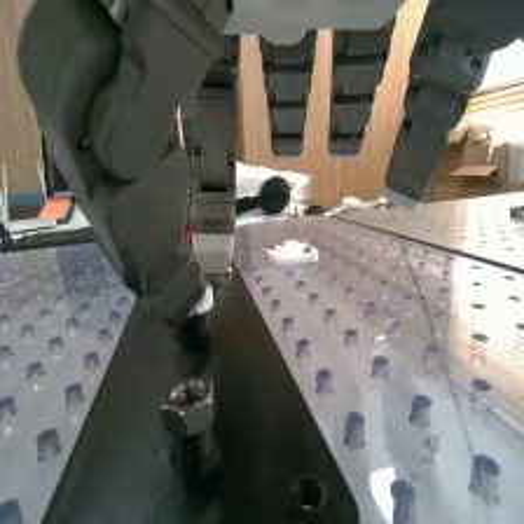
Query: Ignore everything else; how wide is the smaller nut?
Result: approximately 0.5 in
Query: How far does the camera sit from the smaller nut?
Result: approximately 3.1 in
